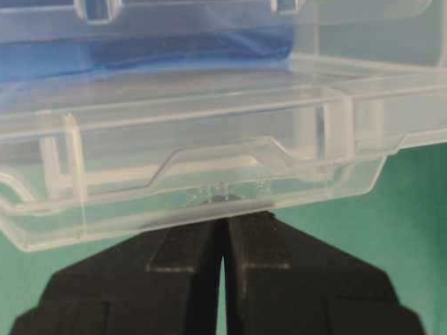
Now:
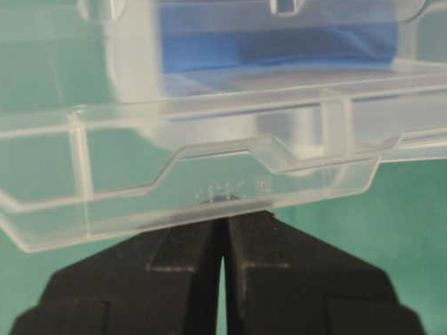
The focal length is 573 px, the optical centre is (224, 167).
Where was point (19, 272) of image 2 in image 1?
out of view
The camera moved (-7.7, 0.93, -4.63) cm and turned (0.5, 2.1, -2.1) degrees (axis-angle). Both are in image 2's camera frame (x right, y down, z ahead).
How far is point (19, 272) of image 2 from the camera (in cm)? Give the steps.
In image 1: out of view, so can't triangulate
Estimated depth ≈ 33.9 cm
